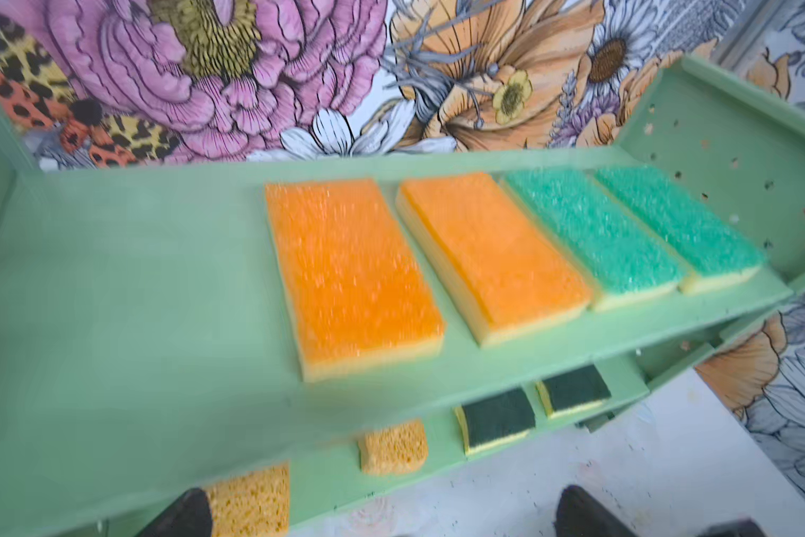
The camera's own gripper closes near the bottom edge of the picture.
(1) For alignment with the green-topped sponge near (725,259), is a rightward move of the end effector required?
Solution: Yes
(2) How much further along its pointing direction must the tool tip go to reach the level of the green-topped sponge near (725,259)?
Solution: 6.4 inches.
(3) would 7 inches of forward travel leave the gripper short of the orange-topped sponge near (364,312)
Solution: No
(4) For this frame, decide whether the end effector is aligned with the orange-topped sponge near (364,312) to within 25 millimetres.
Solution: Yes
